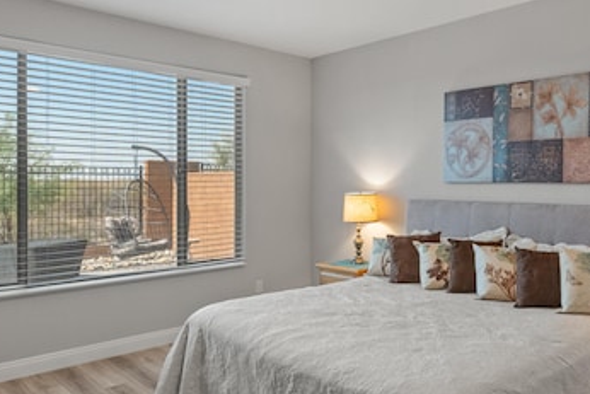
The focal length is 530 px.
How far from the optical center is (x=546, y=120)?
3.50 metres

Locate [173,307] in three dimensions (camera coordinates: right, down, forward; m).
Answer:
(-1.02, 0.96, 4.67)

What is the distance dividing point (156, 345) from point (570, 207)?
11.2 feet

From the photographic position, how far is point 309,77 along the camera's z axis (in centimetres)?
555

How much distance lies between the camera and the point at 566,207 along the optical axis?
10.8ft

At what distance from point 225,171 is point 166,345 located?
5.28ft

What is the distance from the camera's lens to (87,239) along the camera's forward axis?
4.29m

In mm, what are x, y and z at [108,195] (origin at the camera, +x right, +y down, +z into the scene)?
(-1426, -2, 4366)

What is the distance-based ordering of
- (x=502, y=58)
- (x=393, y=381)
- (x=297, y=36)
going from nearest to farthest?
(x=393, y=381) → (x=502, y=58) → (x=297, y=36)

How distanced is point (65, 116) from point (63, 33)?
587 mm

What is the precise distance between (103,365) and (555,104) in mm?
3735

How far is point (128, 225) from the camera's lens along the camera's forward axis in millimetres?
4492

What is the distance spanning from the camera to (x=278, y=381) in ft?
7.43

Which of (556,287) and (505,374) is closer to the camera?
(505,374)

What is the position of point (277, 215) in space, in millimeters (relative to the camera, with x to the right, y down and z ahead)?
(-155, 193, 5311)

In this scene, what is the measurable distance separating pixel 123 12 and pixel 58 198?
4.81ft

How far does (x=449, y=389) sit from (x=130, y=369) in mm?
2903

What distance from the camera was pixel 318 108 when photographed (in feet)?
17.9

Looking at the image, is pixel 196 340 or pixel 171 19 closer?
pixel 196 340

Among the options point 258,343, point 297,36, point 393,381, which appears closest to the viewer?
point 393,381

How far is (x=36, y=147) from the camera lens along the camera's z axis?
13.3 ft

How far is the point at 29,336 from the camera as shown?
3954mm
